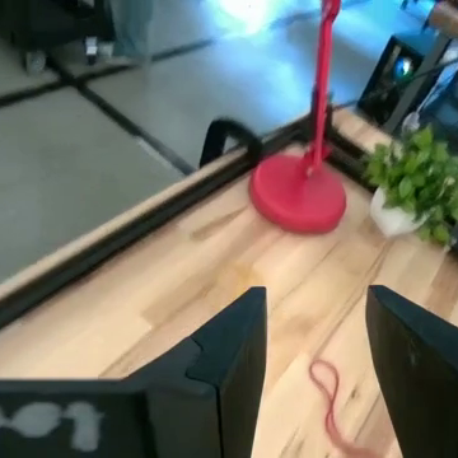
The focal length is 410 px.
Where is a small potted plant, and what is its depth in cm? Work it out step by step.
Pixel: (426, 183)
Endpoints: (380, 228), (449, 156)
Size in pixels = sqrt((449 - 380)^2 + (228 - 156)^2) = 100 px
Real size: about 14.5 cm
Depth = focal length * real size / size in pixels = 410 * 14.5 / 100 = 59.5 cm
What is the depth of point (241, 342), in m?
0.07
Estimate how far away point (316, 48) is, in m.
3.15
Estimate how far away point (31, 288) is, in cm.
40.3
